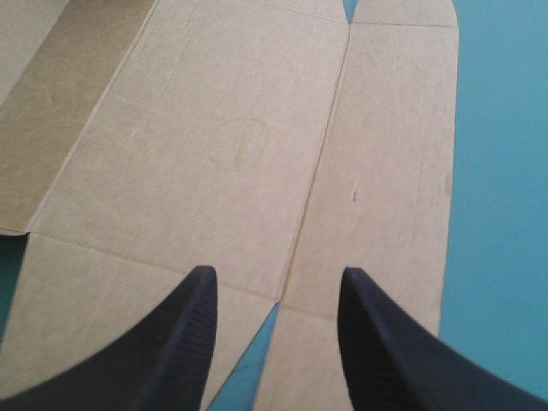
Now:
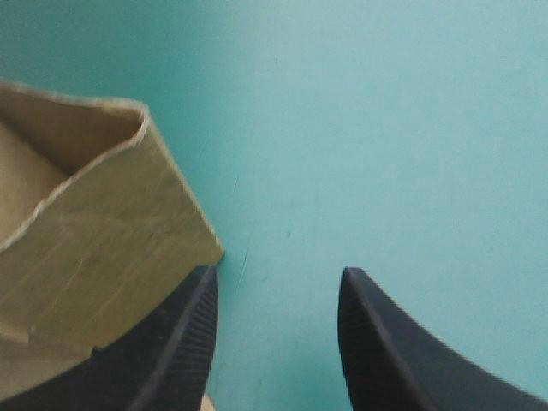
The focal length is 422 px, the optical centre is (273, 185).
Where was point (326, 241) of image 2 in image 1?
[381, 131]
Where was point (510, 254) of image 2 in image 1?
out of view
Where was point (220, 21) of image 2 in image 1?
out of view
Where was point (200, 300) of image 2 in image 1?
on the gripper
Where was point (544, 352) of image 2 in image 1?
out of view
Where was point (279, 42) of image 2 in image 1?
out of view
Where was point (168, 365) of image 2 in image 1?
on the gripper
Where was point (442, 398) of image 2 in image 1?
on the gripper
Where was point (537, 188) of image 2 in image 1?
out of view
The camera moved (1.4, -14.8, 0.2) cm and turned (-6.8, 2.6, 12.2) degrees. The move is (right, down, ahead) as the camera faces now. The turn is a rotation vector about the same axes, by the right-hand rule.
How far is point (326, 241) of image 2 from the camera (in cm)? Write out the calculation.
Same point in image 1: (381, 131)
Lens distortion: small
Corrected for the turn = (381, 131) rotated by (6.8, -2.6, -12.2) degrees = (344, 60)
Disparity in y = 60 - 241 = -181 px
Pixels from centre = 60 - 185 = -125 px
Depth = (focal length * move down - pixels from centre * move ahead) / disparity = (422 * (-14.8) - (-125) * 0.2) / (-181) = (-6245.6 - (-25)) / (-181) = -6220.6 / (-181) = 34.4 cm
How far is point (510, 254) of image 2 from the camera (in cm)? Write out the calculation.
Same point in image 1: out of view, so can't triangulate
Depth by eye: about 32.8 cm
